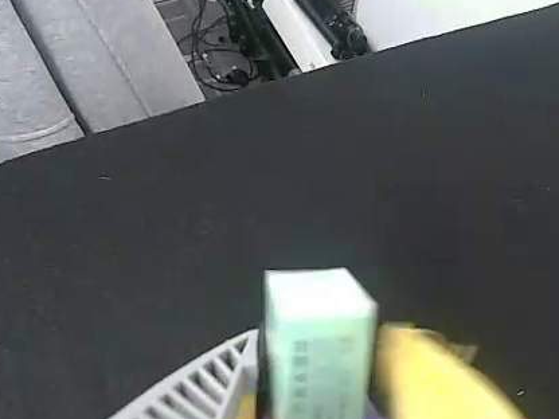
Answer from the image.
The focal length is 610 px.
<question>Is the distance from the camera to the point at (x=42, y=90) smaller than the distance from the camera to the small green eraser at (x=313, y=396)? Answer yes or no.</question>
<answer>no</answer>
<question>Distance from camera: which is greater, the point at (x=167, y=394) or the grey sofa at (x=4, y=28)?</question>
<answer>the grey sofa at (x=4, y=28)</answer>
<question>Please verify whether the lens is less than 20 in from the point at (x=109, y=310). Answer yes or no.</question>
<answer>yes</answer>
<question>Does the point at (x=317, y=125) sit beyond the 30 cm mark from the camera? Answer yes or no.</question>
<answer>yes</answer>
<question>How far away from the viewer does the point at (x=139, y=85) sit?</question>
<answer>approximately 57.7 cm</answer>
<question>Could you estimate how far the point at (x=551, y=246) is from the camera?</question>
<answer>approximately 38.4 cm</answer>
